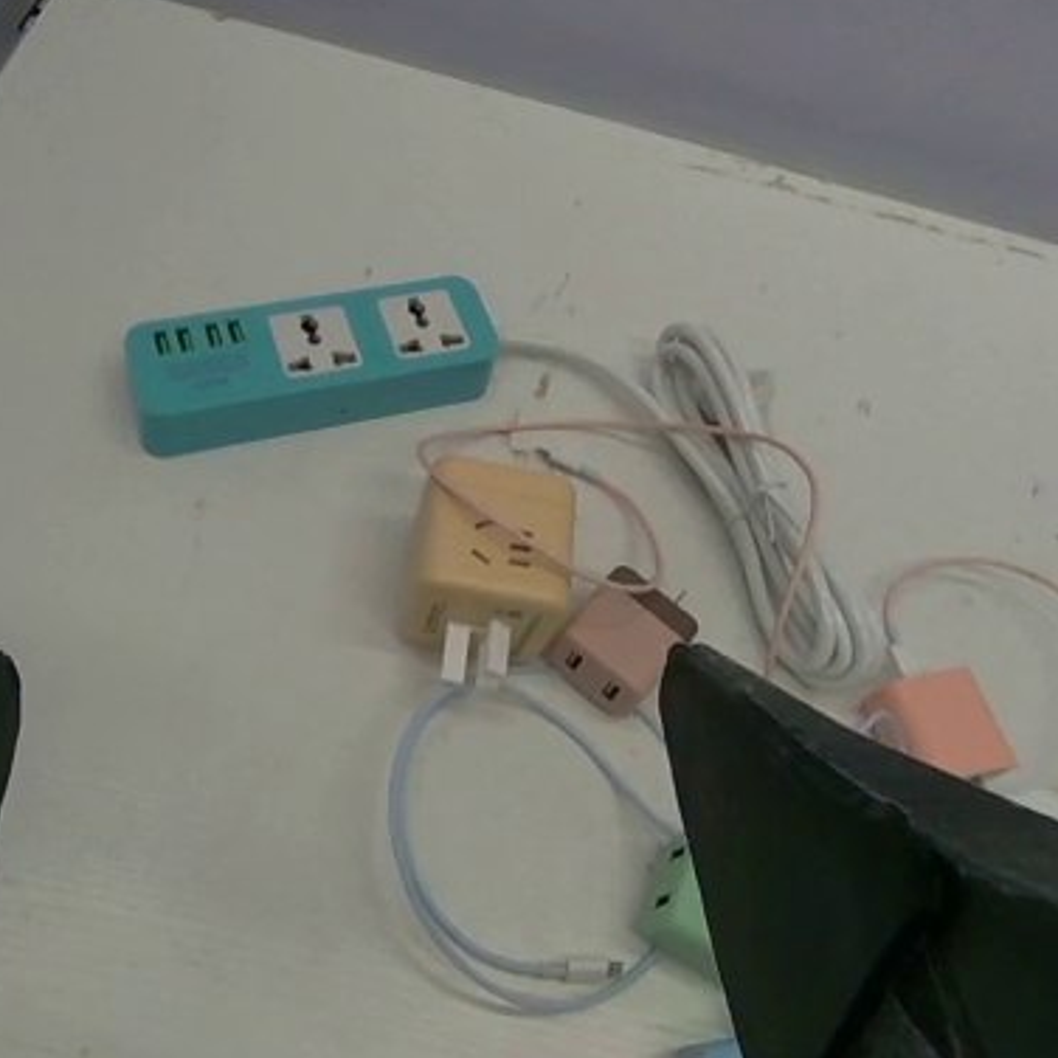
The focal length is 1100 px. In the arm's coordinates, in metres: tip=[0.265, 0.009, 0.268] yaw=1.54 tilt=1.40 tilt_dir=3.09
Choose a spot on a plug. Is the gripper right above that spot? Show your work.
Plug: pixel (620, 637)
Where the gripper would land: (269, 966)
Error right in the picture ≈ 0.125 m
Error up in the picture ≈ 0.116 m
Picture right, in the arm's axes = (cos(yaw), sin(yaw)) = (cos(1.54), sin(1.54)) = (0.031, 1.000)
Picture up, in the arm's axes = (-sin(yaw), cos(yaw)) = (-1.000, 0.031)
Move = error right * picture right + error up * picture up = 0.125 * (0.031, 1.000) + 0.116 * (-1.000, 0.031) = (-0.112, 0.129) m
New position = tip + move = (0.265, 0.009) + (-0.112, 0.129) = (0.153, 0.138) m
Distance to move = sqrt((-0.112)^2 + 0.129^2) = 0.171 m
Lined up (within 0.02 m)? 0.171 >= 0.02, so no
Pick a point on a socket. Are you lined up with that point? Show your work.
Socket: pixel (426, 322)
Where the gripper would land: (269, 966)
Error right in the picture ≈ 0.051 m
Error up in the picture ≈ 0.259 m
Picture right, in the arm's axes = (cos(yaw), sin(yaw)) = (cos(1.54), sin(1.54)) = (0.031, 1.000)
Picture up, in the arm's axes = (-sin(yaw), cos(yaw)) = (-1.000, 0.031)
Move = error right * picture right + error up * picture up = 0.051 * (0.031, 1.000) + 0.259 * (-1.000, 0.031) = (-0.257, 0.059) m
New position = tip + move = (0.265, 0.009) + (-0.257, 0.059) = (0.008, 0.068) m
Distance to move = sqrt((-0.257)^2 + 0.059^2) = 0.264 m
Lined up (within 0.02 m)? 0.264 >= 0.02, so no
